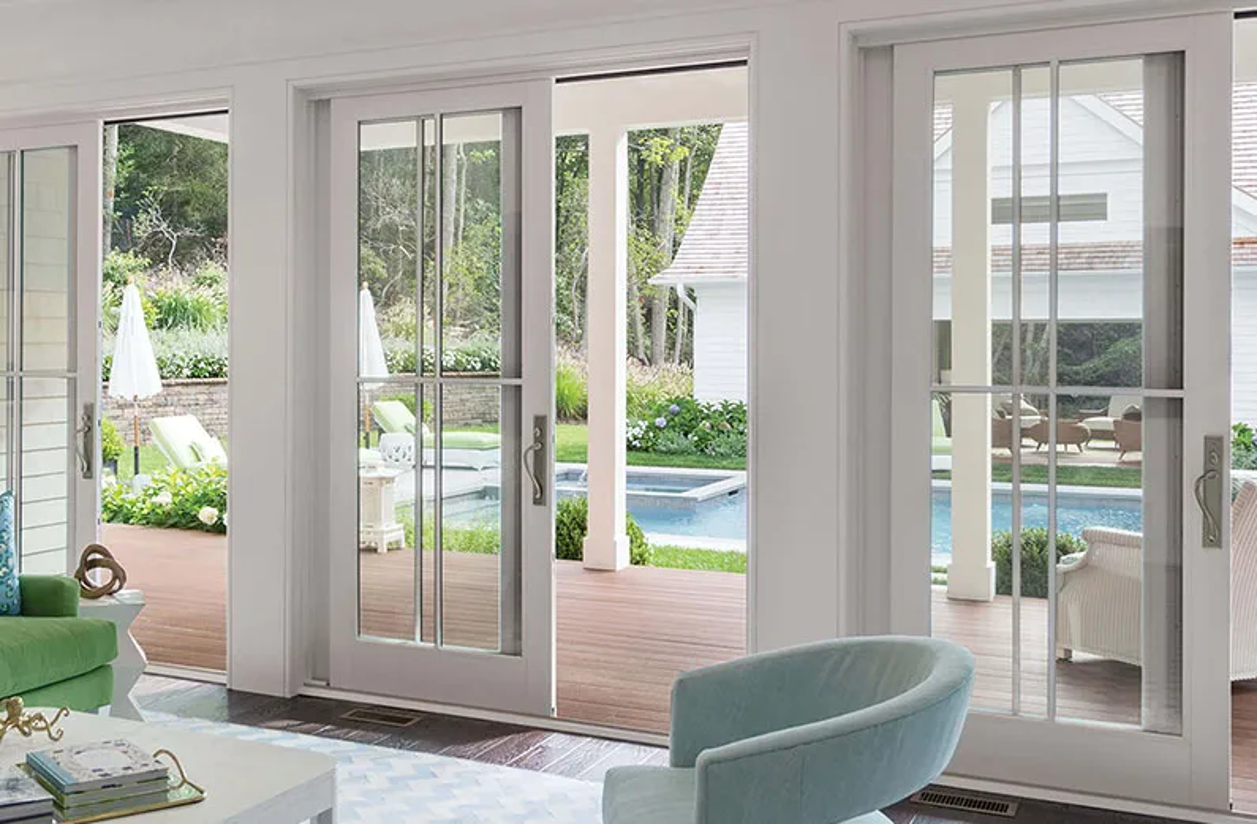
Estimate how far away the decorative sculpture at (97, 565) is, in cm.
403.5
